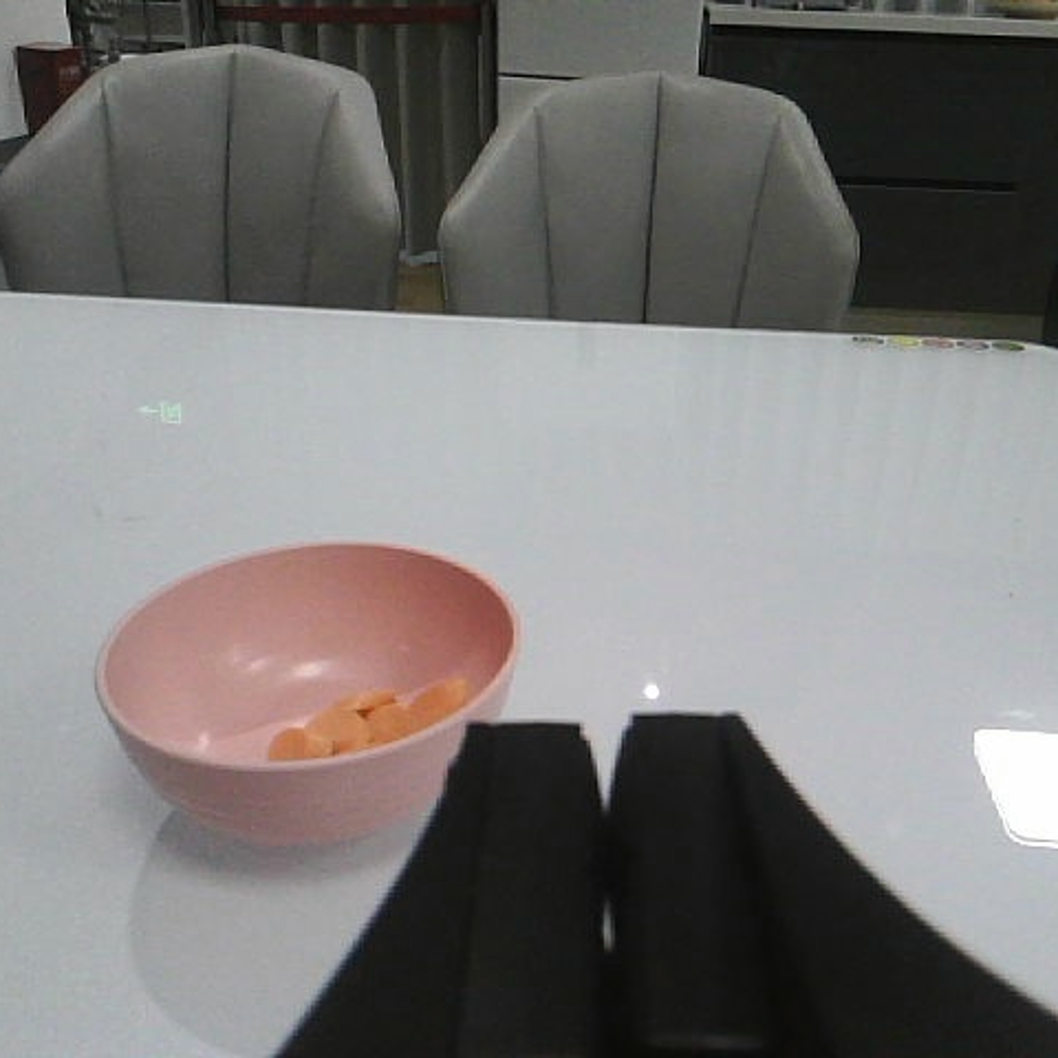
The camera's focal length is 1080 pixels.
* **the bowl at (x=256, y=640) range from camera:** 37.6 centimetres
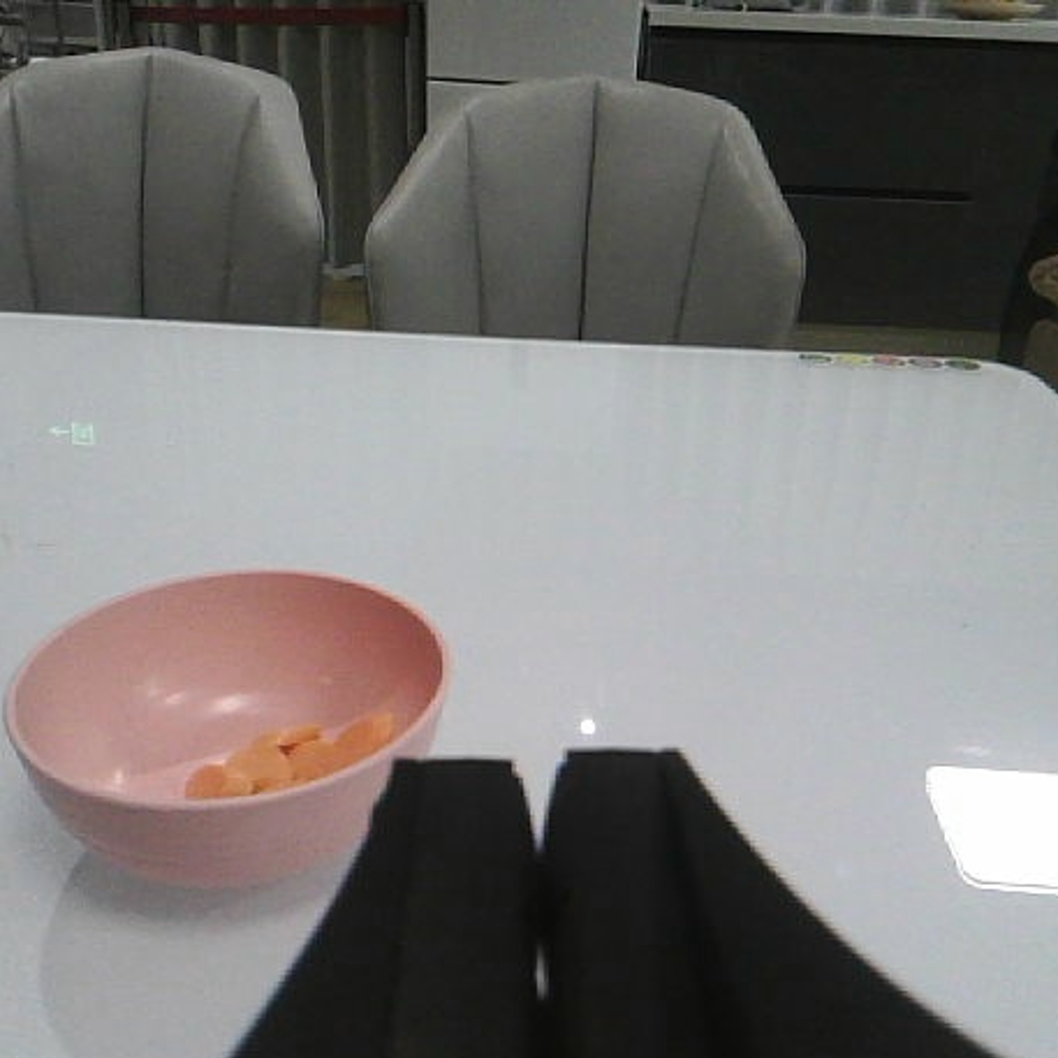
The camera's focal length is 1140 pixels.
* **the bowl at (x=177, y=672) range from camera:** 38.0 centimetres
